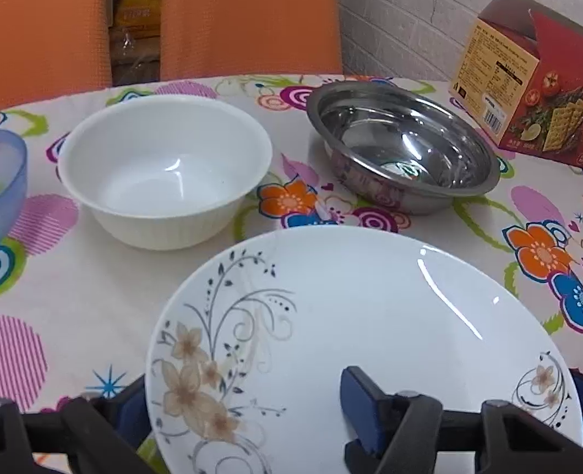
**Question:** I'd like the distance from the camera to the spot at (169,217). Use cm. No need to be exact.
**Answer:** ~17 centimeters

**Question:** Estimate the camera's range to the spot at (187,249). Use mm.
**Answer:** ~224 millimeters

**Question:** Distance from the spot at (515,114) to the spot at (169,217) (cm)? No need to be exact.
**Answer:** ~36 centimeters

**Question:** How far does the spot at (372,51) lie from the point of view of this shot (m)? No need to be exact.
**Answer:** ~0.93 meters

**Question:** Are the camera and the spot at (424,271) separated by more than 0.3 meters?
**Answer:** no

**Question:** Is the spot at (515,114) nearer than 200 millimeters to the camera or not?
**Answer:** no

